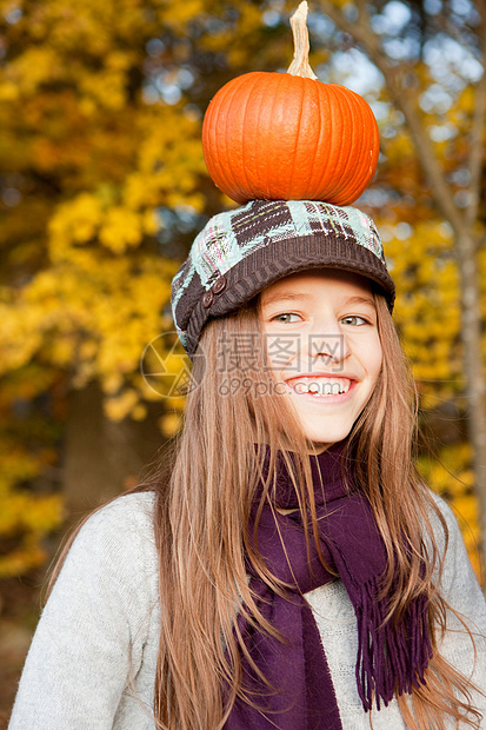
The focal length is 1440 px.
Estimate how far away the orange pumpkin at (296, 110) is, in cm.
120.4
